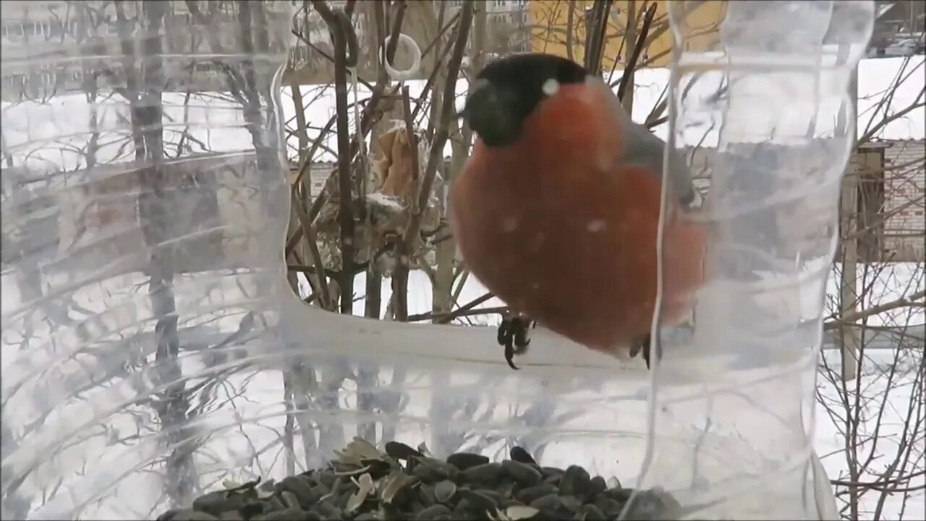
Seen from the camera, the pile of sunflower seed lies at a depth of 36.7 centimetres.
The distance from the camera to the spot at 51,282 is 34.1 centimetres.
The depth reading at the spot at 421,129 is 46.1 centimetres.
